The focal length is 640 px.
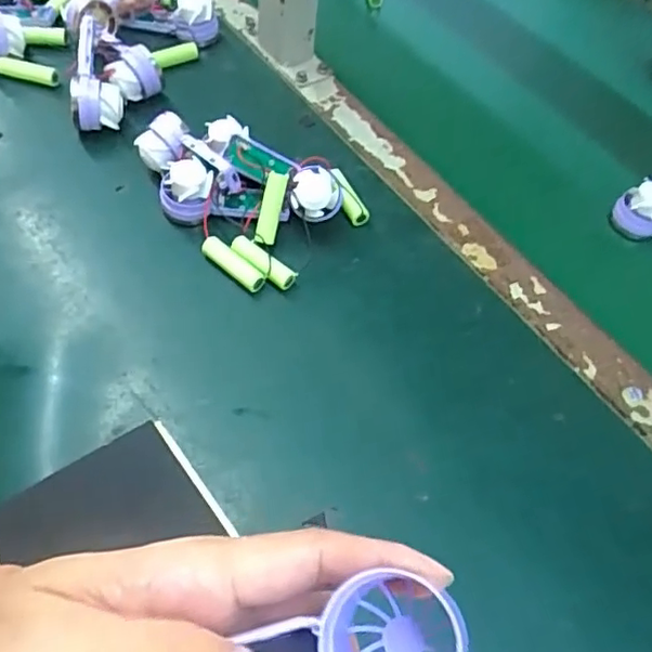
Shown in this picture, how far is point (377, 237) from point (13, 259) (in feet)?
0.866

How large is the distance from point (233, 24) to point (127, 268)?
0.307m

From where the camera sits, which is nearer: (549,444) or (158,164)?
(549,444)

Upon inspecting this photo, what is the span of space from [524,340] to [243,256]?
206 millimetres

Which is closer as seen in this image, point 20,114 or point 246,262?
point 246,262

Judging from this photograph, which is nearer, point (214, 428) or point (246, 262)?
point (214, 428)

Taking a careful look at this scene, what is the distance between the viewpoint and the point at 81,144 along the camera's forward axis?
52.2cm

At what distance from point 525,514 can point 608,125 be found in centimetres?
38.9

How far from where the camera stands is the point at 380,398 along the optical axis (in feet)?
1.338

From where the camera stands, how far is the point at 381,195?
519 millimetres

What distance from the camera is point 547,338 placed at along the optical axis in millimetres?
447

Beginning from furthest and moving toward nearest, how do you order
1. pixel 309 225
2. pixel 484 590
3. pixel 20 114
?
pixel 20 114 → pixel 309 225 → pixel 484 590

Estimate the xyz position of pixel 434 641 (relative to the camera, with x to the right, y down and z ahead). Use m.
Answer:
(0.033, 0.097, 0.198)

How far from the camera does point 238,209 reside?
47.9 cm

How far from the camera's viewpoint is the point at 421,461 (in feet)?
1.274

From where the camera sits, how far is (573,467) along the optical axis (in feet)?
1.296

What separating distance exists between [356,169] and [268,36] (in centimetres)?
16.9

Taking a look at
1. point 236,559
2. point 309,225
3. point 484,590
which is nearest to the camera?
point 236,559

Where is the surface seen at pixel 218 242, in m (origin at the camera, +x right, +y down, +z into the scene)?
(-0.076, -0.059, 0.456)

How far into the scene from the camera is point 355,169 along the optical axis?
0.526m

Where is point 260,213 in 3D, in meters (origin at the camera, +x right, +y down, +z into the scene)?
(-0.048, -0.082, 0.474)

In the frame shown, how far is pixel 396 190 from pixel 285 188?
10.1 cm

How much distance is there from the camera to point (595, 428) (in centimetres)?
41.0
